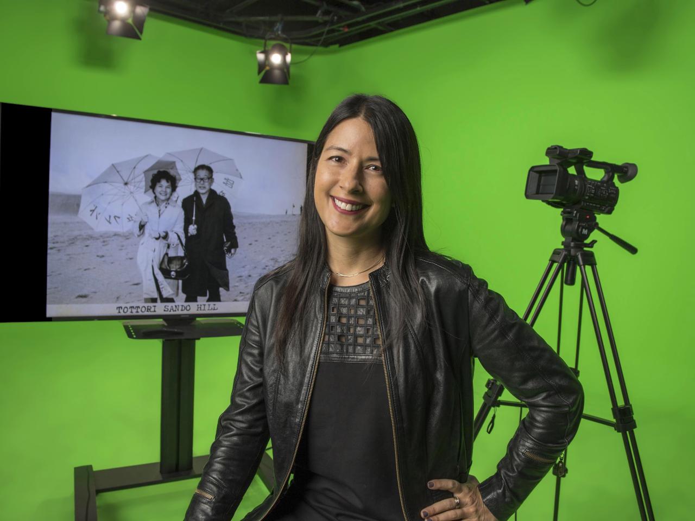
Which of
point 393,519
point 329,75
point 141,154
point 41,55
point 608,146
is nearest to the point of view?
point 393,519

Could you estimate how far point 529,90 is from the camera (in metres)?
3.38

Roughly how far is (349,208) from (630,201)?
2.11m

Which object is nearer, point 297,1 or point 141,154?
point 141,154

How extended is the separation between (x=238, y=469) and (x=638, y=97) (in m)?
2.55

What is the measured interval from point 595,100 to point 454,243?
47.3 inches

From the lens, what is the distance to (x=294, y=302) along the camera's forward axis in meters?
1.40

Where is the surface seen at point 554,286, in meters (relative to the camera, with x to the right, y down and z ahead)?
(1.10, 0.14, 3.24)

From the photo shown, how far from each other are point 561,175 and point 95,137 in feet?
5.86

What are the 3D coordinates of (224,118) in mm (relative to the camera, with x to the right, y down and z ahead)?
(-898, -1040, 4457)

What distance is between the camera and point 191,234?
2.59 metres

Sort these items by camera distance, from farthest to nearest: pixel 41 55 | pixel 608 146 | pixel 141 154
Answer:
pixel 41 55 > pixel 608 146 > pixel 141 154

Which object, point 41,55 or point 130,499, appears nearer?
point 130,499

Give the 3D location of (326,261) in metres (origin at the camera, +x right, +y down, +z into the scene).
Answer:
(-0.05, 0.00, 1.45)

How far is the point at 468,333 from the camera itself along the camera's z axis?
1297 millimetres

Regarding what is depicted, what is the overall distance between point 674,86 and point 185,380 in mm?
2531

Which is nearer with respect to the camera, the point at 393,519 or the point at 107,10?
the point at 393,519

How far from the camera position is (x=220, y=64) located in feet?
14.6

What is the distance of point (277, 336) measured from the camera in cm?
137

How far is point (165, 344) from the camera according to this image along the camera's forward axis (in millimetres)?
2590

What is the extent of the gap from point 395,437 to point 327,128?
26.9 inches

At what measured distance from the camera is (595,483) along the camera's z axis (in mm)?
2891

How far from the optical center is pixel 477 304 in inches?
49.9
